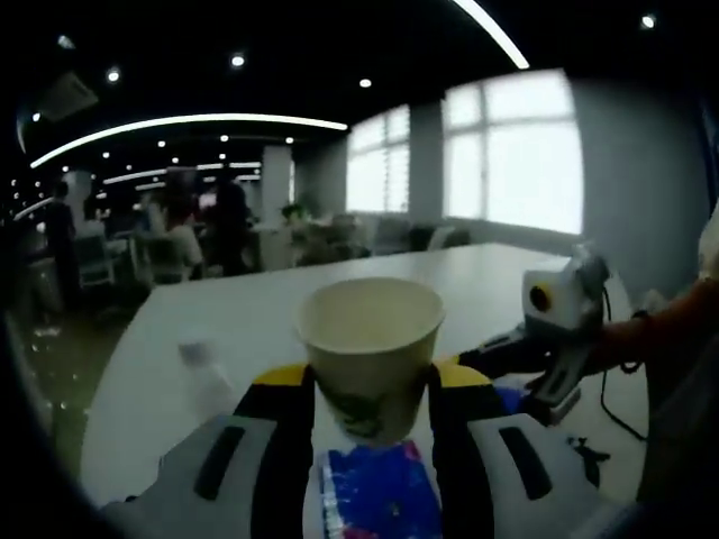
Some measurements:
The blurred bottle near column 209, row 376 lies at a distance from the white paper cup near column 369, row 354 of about 13.0 centimetres.
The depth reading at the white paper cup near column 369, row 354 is 7.6 centimetres.
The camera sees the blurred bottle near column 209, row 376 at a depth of 12.5 centimetres.
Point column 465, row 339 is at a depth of 44.4 centimetres.
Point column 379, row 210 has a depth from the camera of 387.1 centimetres.
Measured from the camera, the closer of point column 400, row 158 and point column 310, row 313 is point column 310, row 313.
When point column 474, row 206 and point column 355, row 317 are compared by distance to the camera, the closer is point column 355, row 317.
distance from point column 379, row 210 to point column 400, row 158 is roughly 93.5 centimetres
